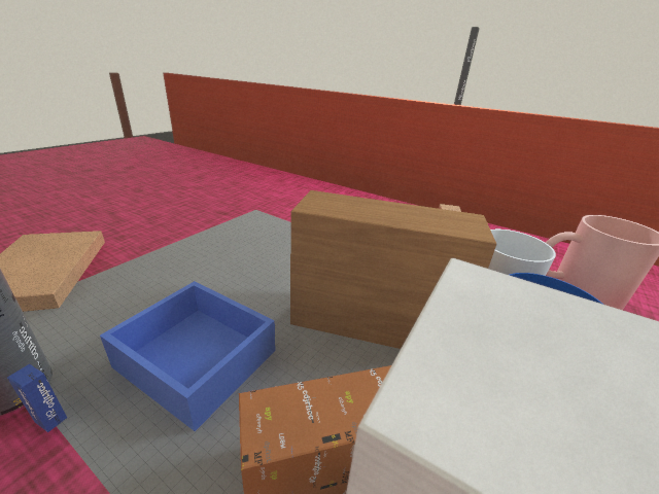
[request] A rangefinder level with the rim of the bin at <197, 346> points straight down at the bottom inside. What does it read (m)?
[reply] 0.033 metres
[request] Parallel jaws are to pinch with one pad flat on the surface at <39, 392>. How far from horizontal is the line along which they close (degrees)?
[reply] 0 deg
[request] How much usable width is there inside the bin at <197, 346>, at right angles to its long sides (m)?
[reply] 0.085 metres
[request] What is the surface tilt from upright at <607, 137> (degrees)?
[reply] 0 deg
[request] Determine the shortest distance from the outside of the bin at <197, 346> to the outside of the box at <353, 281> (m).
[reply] 0.037 metres
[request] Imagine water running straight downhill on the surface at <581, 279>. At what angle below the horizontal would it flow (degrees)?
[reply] 89 deg
